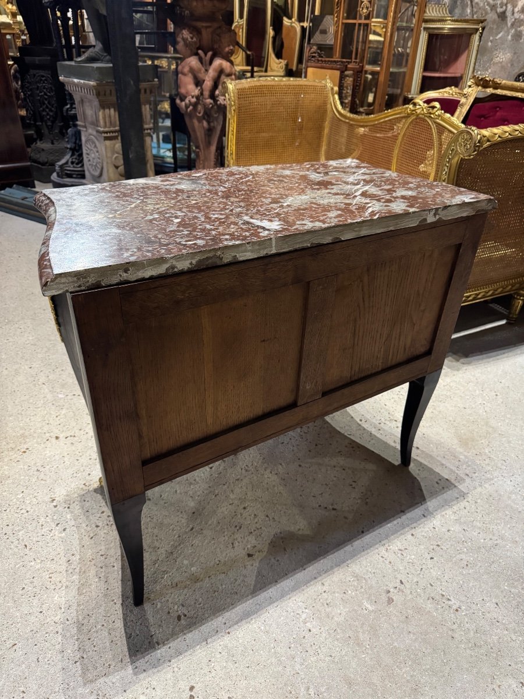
Prompt: The red veined marble slab — real length (metres)?
Response: 0.88 m.

